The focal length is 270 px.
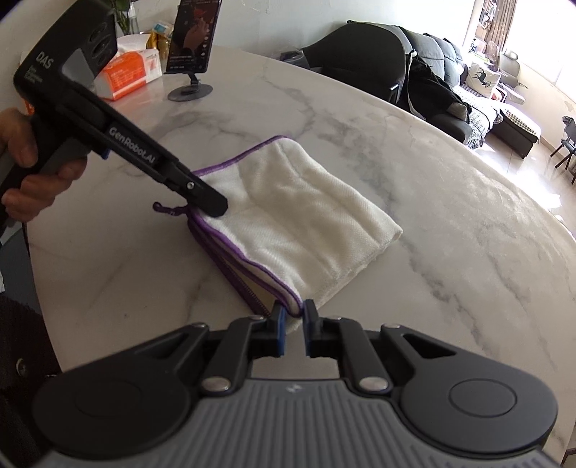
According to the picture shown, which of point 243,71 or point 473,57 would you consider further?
point 473,57

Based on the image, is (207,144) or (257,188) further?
(207,144)

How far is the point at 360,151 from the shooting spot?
0.320 meters

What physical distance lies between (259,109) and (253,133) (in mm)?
76

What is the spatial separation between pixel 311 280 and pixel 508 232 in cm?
28.0

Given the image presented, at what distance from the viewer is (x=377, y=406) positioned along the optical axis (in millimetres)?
48

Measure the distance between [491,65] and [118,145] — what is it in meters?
4.499

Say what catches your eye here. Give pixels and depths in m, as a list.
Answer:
- dark chair [364, 54]: 0.923 m
- round stand [190, 91]: 0.400 m
- marble table [450, 223]: 0.258 m
- orange tissue box [131, 72]: 0.386 m

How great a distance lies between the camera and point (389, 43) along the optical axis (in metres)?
0.851

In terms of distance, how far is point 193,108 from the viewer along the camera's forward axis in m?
0.366

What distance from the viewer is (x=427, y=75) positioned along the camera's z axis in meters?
0.977

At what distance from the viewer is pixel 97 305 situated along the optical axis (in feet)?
0.551

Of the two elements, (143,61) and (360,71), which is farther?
(360,71)

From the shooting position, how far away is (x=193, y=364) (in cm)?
6.9

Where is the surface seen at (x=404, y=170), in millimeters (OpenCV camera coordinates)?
(134, -87, 307)

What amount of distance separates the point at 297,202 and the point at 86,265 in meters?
0.198

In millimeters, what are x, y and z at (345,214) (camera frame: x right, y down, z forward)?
(36, -19, 193)

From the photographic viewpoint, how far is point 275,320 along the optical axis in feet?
0.362
